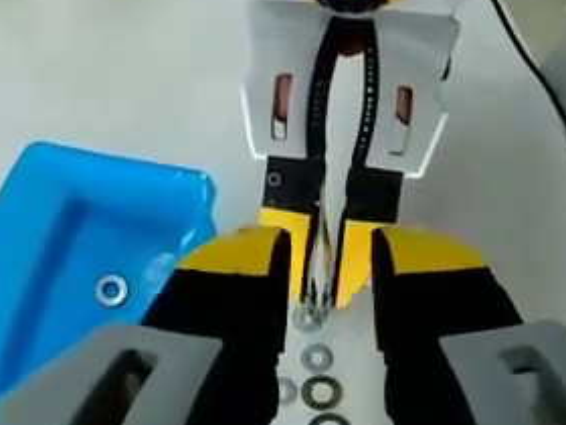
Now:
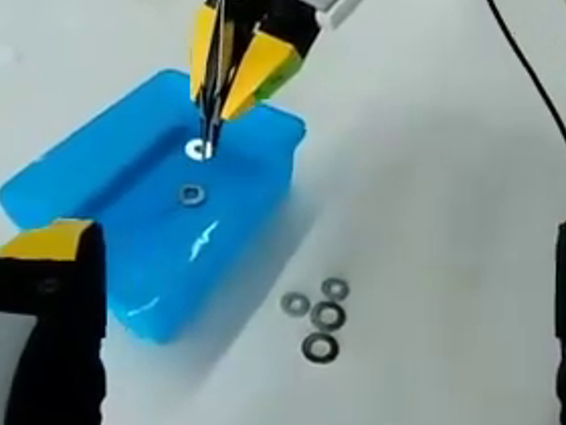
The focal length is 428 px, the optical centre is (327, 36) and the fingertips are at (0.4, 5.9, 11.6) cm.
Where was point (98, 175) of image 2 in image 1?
[8, 296]
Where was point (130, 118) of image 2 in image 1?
[15, 217]
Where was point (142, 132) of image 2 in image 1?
[37, 225]
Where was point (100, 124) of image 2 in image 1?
out of view
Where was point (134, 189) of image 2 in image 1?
[51, 301]
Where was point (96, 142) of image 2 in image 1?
out of view
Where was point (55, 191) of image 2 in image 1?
out of view
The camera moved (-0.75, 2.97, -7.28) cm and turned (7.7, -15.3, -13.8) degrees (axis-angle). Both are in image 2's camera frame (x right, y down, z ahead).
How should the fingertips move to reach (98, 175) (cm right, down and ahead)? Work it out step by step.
Match in image 1: (8, 296)
Lens distortion: too large to triangulate
Depth ≈ 24.8 cm
Right of the camera ≈ -15.5 cm
Down from the camera ≈ 9.4 cm
From the fingertips = (right, down, depth) − fingertips = (-15.5, 9.4, 24.8) − (0.4, 5.9, 11.6) = (-15.9, 3.5, 13.2) cm
Would the fingertips close on that exact spot? no
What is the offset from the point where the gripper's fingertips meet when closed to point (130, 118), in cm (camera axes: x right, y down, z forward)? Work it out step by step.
Match in image 1: (15, 217)
Lens distortion: too large to triangulate
Depth ≈ 27.4 cm
Right of the camera ≈ -13.8 cm
Down from the camera ≈ 5.8 cm
From the fingertips = (right, down, depth) − fingertips = (-13.8, 5.8, 27.4) − (0.4, 5.9, 11.6) = (-14.2, -0.1, 15.8) cm
Would the fingertips close on that exact spot? no
